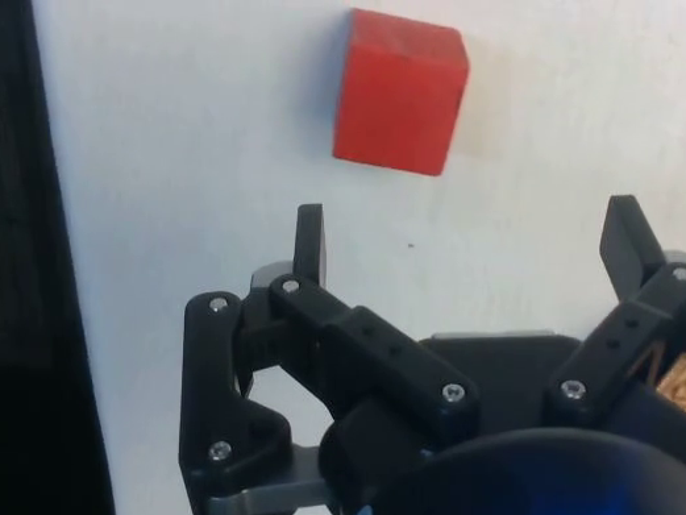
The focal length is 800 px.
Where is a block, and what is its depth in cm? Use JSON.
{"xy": [406, 75], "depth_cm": 32.3}
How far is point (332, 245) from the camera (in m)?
0.428
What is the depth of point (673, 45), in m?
0.367
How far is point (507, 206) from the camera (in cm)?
41.4
